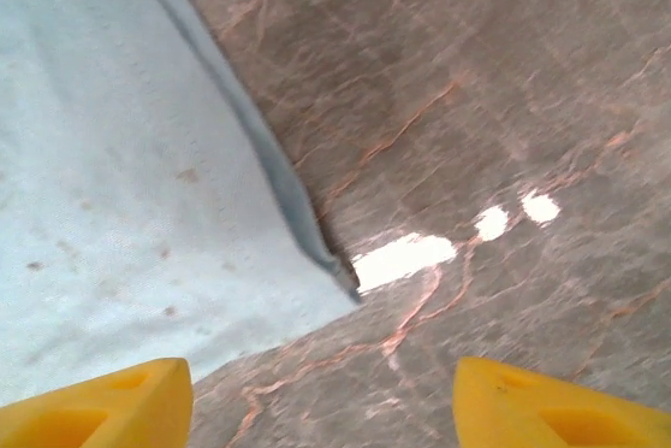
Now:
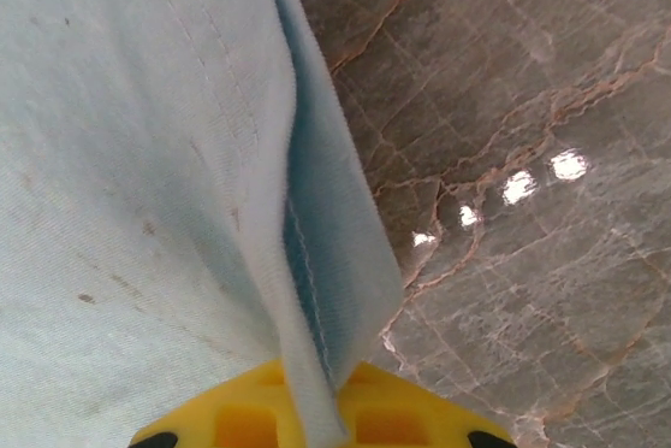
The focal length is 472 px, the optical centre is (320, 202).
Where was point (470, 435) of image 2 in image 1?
on the gripper
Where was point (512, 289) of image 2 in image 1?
[491, 324]
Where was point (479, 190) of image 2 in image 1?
[469, 248]
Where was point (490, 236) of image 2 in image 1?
[475, 283]
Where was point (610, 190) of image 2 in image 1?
[565, 253]
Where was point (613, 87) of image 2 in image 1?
[568, 181]
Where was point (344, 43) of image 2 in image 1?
[379, 137]
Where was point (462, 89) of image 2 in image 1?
[461, 175]
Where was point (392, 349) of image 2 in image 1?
[395, 367]
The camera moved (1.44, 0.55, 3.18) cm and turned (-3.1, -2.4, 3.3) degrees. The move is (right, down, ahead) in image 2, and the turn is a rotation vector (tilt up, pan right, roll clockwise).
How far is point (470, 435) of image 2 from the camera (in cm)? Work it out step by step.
Match in image 1: it moves with the camera, so can't triangulate
Depth ≈ 6.2 cm
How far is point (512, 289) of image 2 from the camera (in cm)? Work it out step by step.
Match in image 1: (491, 324)
Lens distortion: small
Corrected for the turn = (491, 324) rotated by (3.1, 2.4, -3.3) degrees = (518, 288)
Shift in x = 518 − 512 = 6 px, too small to triangulate
Depth ≈ 10.7 cm
